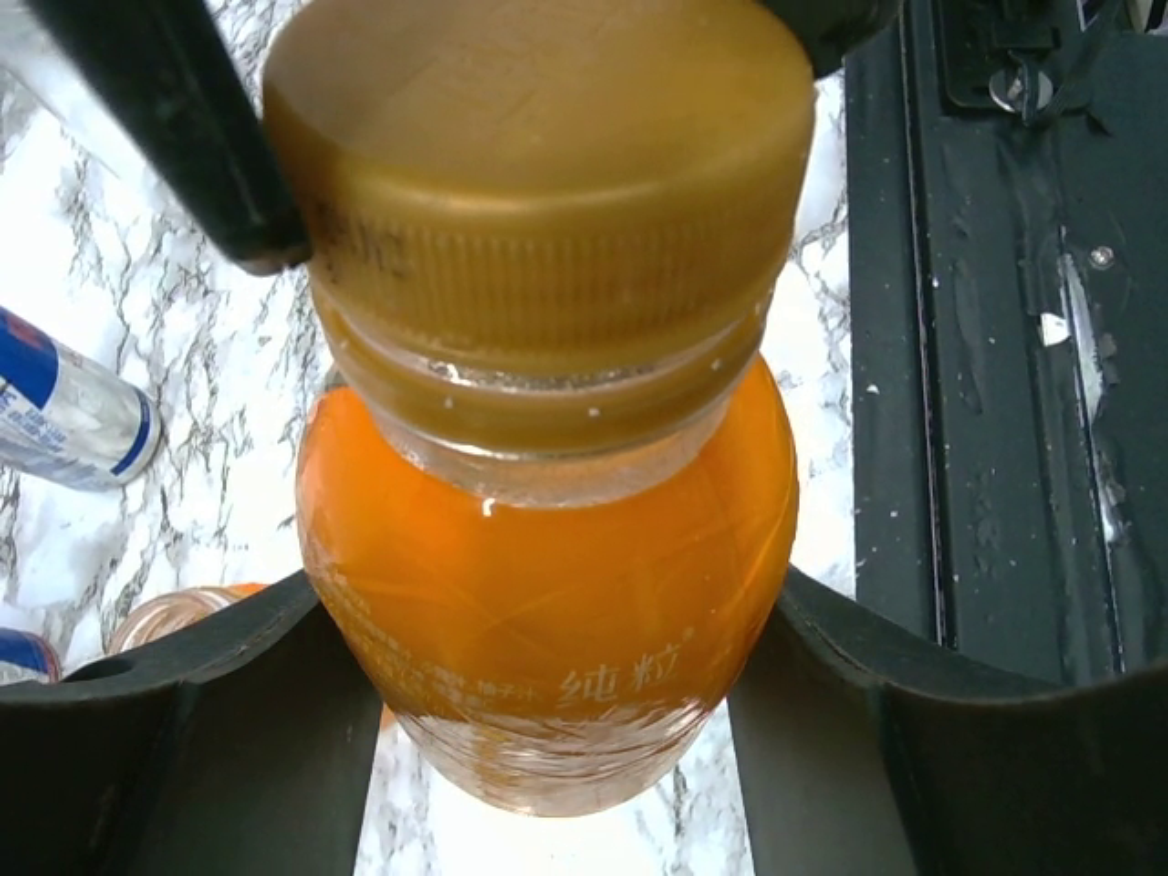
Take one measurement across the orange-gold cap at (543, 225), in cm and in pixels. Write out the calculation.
Real size: about 3.2 cm
Edges: (309, 225), (791, 225)
Apparent size = 791 - 309 = 482 px
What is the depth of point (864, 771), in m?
0.068
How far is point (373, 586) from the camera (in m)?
0.073
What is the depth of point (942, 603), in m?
0.291
